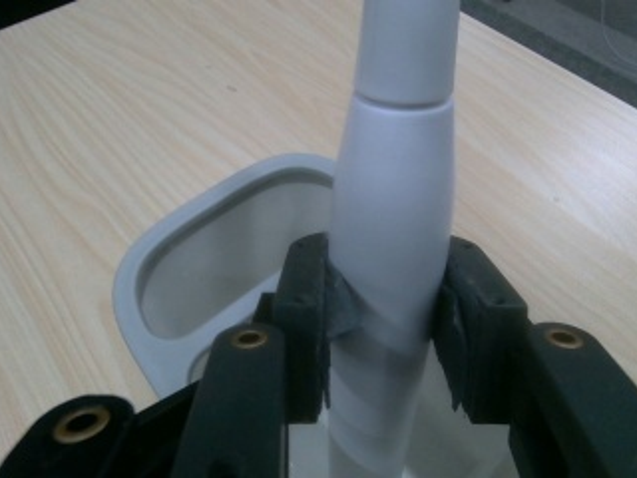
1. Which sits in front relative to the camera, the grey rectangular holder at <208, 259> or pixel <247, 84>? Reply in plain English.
Between the grey rectangular holder at <208, 259> and pixel <247, 84>, the one more in the foreground is the grey rectangular holder at <208, 259>.
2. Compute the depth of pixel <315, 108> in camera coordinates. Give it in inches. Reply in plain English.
The estimated depth of pixel <315, 108> from the camera is 12.0 inches.
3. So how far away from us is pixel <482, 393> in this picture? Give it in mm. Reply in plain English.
Relative to the camera, pixel <482, 393> sits at a depth of 74 millimetres.
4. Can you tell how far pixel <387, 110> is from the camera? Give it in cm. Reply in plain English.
The camera is separated from pixel <387, 110> by 7.3 centimetres.
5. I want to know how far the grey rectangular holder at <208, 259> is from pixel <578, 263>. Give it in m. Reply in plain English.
distance from the grey rectangular holder at <208, 259> to pixel <578, 263> is roughly 0.207 metres
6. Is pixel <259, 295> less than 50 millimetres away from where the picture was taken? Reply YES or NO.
NO
